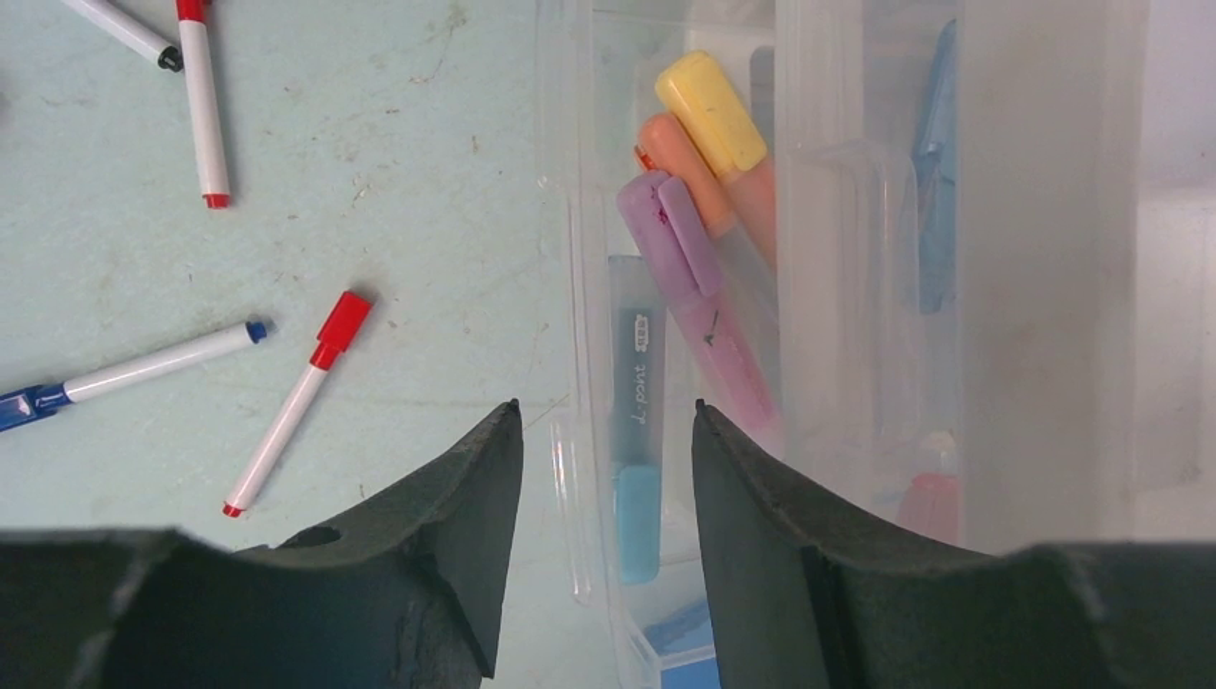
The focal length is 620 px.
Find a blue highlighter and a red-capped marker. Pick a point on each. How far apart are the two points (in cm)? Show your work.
Blue highlighter: pixel (640, 309), depth ~ 21.7 cm
Red-capped marker: pixel (347, 315), depth ~ 26.1 cm
Offset in the image plane ~ 12.2 cm
Depth offset = 26.1 - 21.7 = 4.4 cm
Straight-line distance = sqrt(offset in the image plane**2 + depth offset**2) = sqrt(12.2**2 + 4.4**2) = 13.0 cm
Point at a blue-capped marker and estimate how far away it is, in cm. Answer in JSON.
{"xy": [27, 405], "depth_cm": 23.0}
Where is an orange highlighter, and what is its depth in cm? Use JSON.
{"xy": [694, 89], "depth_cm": 21.3}
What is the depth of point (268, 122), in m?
0.256
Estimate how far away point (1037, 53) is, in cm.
10.5
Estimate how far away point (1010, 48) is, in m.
0.109
